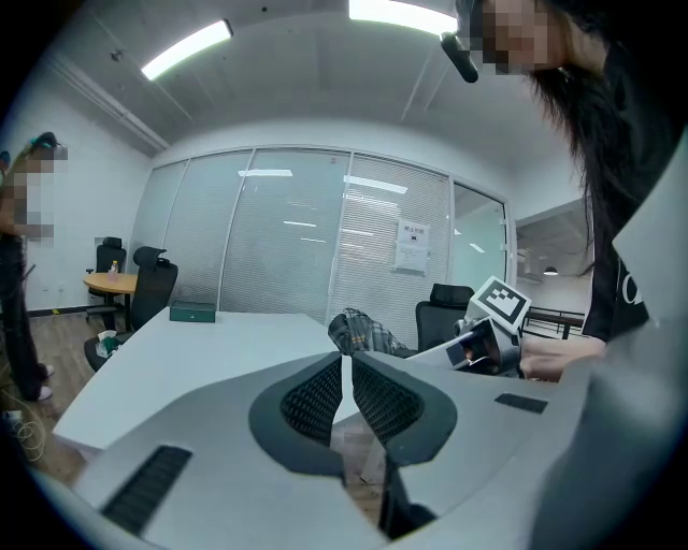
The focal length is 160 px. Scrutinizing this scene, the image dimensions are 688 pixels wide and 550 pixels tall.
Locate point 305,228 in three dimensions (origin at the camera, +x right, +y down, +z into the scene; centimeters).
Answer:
(-34.0, -40.0, 137.5)

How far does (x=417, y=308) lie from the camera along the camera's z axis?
43.01 inches

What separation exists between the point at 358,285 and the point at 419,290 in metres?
0.562

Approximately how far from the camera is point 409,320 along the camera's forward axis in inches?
53.90

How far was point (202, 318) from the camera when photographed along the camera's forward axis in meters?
0.655

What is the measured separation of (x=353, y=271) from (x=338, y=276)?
0.445 ft

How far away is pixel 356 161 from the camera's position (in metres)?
1.410

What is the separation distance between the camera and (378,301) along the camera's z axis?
4.487 feet

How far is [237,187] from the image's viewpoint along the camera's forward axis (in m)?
1.366

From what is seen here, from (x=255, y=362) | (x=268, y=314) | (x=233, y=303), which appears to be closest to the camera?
(x=255, y=362)

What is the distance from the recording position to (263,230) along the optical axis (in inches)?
53.63

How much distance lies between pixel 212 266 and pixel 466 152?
3.198m

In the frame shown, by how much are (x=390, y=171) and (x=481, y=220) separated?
1147mm

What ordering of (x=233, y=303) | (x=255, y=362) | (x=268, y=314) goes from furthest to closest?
(x=233, y=303)
(x=268, y=314)
(x=255, y=362)

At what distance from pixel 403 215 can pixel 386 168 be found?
0.526 meters

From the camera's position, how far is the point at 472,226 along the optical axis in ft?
4.742

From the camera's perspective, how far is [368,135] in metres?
1.427

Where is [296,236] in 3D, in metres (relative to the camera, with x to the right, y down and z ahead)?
(-0.423, -0.323, 1.370)

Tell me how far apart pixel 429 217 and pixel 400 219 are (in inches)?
12.15

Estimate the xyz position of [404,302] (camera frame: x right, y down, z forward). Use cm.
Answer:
(53.2, 25.5, 137.4)

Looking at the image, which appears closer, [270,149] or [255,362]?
[255,362]

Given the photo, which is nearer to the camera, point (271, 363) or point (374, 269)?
point (271, 363)

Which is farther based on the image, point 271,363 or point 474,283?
point 474,283
